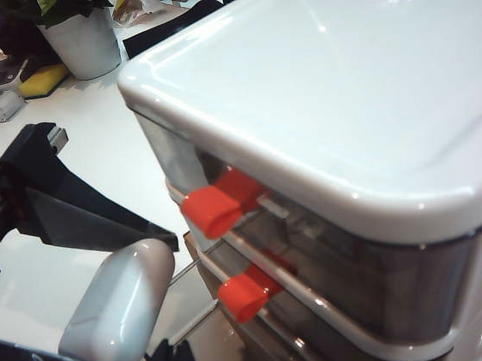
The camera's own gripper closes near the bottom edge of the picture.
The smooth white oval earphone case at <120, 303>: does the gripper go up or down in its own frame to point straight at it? down
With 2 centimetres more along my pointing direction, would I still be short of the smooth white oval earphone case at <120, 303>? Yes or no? yes
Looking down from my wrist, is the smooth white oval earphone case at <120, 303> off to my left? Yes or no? yes
